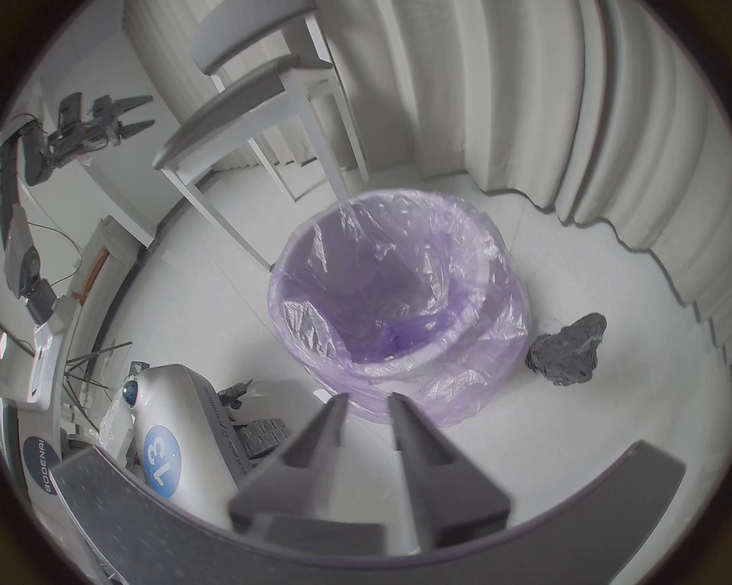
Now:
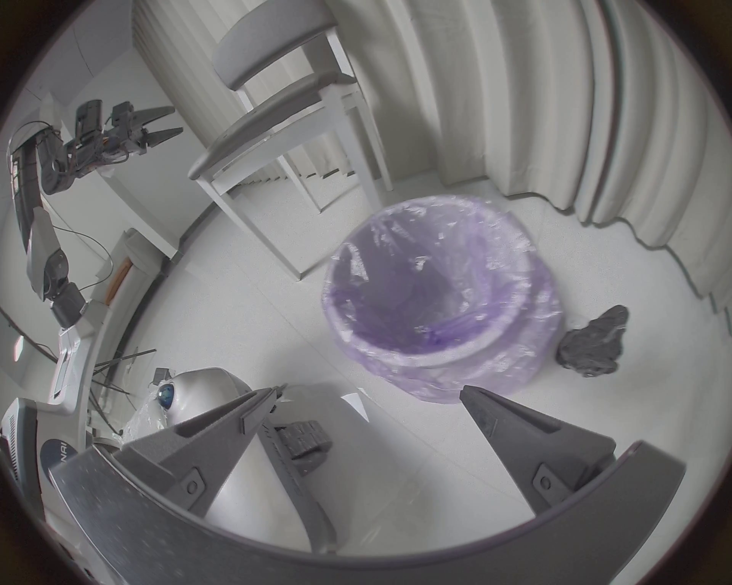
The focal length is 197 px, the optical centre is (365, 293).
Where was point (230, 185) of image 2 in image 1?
[195, 174]
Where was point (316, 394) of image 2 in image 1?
[281, 390]
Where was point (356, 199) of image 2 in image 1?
[331, 189]
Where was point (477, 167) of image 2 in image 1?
[456, 161]
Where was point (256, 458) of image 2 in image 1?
[212, 456]
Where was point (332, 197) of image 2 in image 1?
[308, 186]
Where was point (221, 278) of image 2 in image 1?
[194, 269]
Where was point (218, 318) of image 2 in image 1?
[189, 311]
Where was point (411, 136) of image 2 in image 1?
[390, 126]
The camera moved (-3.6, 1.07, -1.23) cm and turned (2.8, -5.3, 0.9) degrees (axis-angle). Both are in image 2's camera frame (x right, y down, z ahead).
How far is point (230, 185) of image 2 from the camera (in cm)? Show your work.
Match in image 1: (195, 174)
Lens distortion: too large to triangulate
Depth by eye ≈ 34.7 cm
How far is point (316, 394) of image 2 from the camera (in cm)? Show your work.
Match in image 1: (281, 390)
Lens distortion: too large to triangulate
Depth by eye ≈ 40.1 cm
